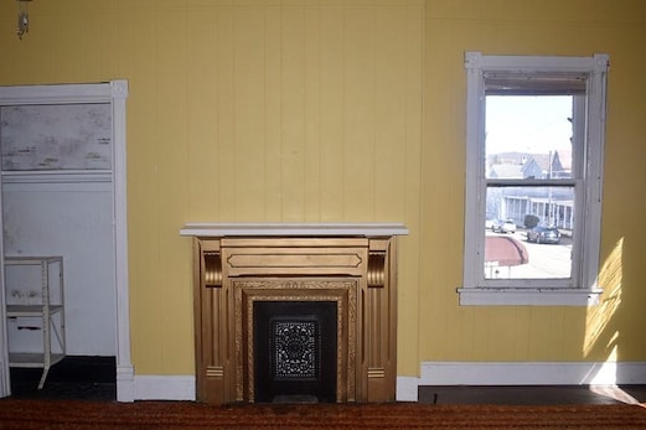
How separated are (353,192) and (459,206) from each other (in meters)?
0.82

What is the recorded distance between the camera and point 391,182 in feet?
10.0

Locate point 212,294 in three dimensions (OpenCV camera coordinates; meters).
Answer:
(-0.67, 0.48, 2.95)

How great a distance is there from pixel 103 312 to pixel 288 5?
106 inches

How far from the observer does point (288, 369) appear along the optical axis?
9.89ft

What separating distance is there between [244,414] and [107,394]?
3.37 feet

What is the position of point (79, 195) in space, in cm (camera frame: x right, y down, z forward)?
(-191, -16, 377)

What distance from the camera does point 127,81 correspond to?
2991mm

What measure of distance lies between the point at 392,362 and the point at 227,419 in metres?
1.04

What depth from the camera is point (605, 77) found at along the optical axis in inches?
135

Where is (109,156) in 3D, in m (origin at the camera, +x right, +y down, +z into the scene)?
(-1.59, -0.43, 3.58)

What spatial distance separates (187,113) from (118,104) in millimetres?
434

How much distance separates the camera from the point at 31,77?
300 cm

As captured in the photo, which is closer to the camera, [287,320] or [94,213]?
[287,320]

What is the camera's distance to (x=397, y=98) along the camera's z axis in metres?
3.04

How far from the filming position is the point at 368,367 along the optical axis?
2996 millimetres

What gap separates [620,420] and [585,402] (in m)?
0.29

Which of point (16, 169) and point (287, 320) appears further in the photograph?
point (16, 169)

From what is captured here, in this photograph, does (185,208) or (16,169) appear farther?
(16,169)

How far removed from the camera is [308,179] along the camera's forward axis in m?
3.05

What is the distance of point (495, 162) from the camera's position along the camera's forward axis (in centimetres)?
346
